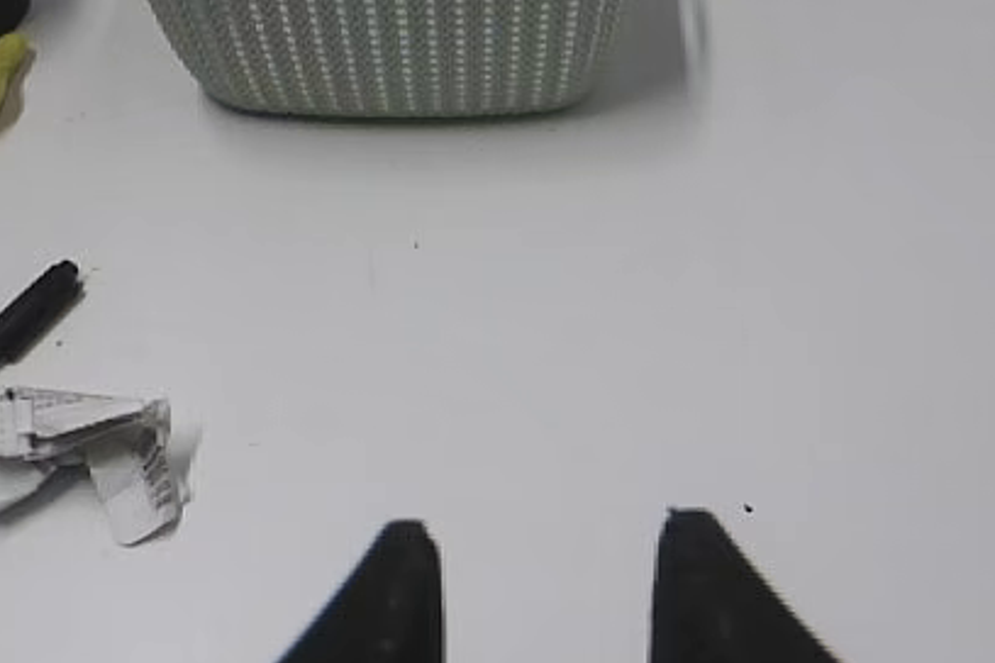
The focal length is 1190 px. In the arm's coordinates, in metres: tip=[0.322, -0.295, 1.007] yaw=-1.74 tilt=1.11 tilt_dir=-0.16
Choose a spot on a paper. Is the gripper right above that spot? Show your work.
Paper: pixel (52, 454)
Spot straight below the gripper: below the picture
Gap right in the picture ≈ -0.154 m
Gap up in the picture ≈ 0.156 m
Picture right, in the arm's axes = (cos(yaw), sin(yaw)) = (cos(-1.74), sin(-1.74)) = (-0.168, -0.986)
Picture up, in the arm's axes = (-sin(yaw), cos(yaw)) = (0.986, -0.168)
Move = gap right * picture right + gap up * picture up = -0.154 * (-0.168, -0.986) + 0.156 * (0.986, -0.168) = (0.180, 0.126) m
Target = tip + move = (0.322, -0.295) + (0.180, 0.126) = (0.502, -0.169) m
Distance to move = sqrt(0.180^2 + 0.126^2) = 0.220 m
Lined up (within 0.02 m)? 0.220 >= 0.02, so no
